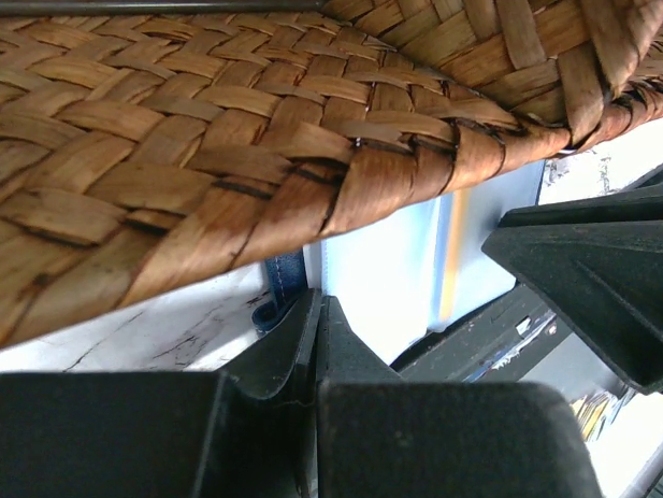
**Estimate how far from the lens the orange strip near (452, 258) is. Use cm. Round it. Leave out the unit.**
20

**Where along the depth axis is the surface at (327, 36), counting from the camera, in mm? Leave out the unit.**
95

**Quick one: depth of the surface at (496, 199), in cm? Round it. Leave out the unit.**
20

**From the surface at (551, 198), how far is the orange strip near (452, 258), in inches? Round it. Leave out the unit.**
4

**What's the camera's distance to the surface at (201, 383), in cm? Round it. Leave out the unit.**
3

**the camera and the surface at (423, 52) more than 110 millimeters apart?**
No

